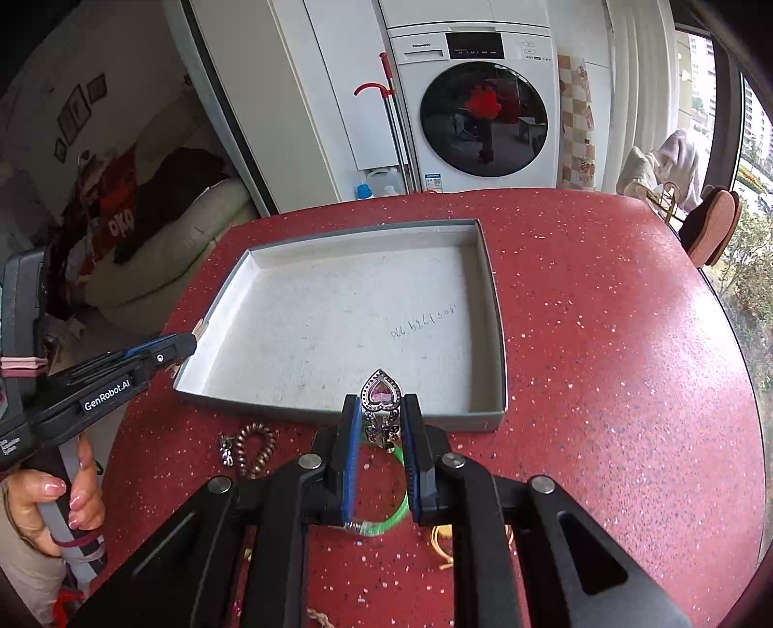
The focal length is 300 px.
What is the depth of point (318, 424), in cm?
22.0
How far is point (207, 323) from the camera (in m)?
0.288
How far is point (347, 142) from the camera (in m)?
1.057
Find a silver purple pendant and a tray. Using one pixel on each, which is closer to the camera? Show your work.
Silver purple pendant: pixel (379, 395), depth ≈ 12.6 cm
Tray: pixel (307, 315), depth ≈ 29.9 cm
Depths: 12.6 < 29.9
Answer: silver purple pendant
